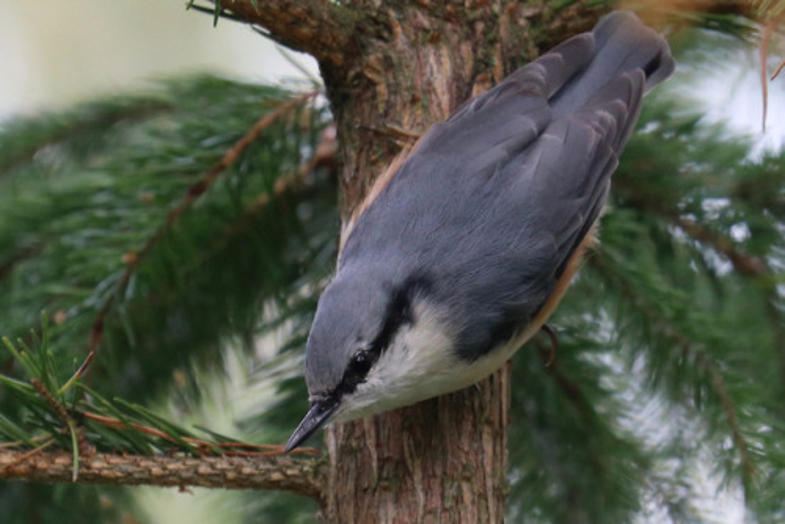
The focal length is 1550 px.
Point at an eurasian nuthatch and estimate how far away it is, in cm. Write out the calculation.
Position in the image: (479, 229)
Endpoints: (291, 449), (642, 25)
Apparent size = √((642 - 291)² + (449 - 25)²) = 550 px
Physical size ≈ 13.0 cm
Depth = focal length · physical size / apparent size = 1550 · 13.0 / 550 = 36.6 cm
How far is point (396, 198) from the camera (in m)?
0.364
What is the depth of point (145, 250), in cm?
35.8
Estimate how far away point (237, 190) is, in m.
0.376
